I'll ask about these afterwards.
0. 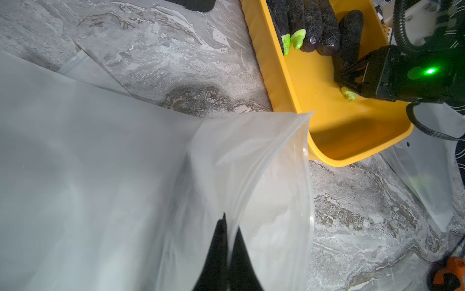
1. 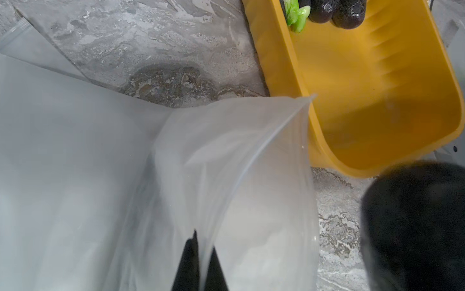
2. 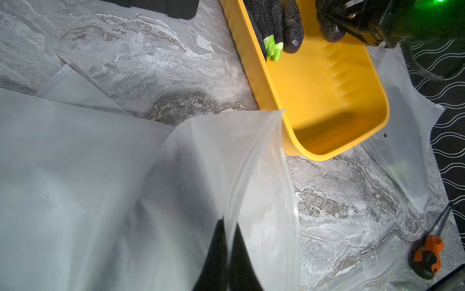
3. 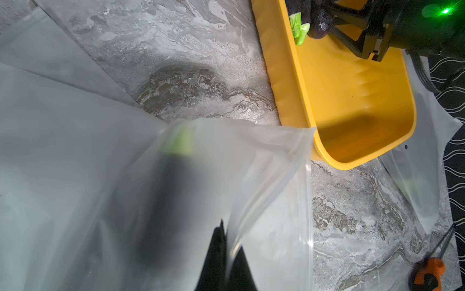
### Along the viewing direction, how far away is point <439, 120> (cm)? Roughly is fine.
51 centimetres, roughly.

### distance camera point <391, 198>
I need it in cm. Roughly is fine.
Roughly 39 centimetres.

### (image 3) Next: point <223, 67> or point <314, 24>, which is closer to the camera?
That would be point <223, 67>.

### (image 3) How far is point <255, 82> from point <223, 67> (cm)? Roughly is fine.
approx 5 centimetres

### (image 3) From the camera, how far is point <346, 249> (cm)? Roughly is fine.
Maybe 32 centimetres.

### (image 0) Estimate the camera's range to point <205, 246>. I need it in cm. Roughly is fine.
The depth is 18 centimetres.

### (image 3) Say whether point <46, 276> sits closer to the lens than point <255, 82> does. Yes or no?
yes

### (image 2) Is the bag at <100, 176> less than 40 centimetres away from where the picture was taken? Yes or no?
yes

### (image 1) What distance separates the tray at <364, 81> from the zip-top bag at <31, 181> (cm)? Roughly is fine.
roughly 43 centimetres

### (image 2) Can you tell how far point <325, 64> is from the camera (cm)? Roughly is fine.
Depth: 36 centimetres.

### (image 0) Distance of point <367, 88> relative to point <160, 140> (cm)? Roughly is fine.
32 centimetres or so.

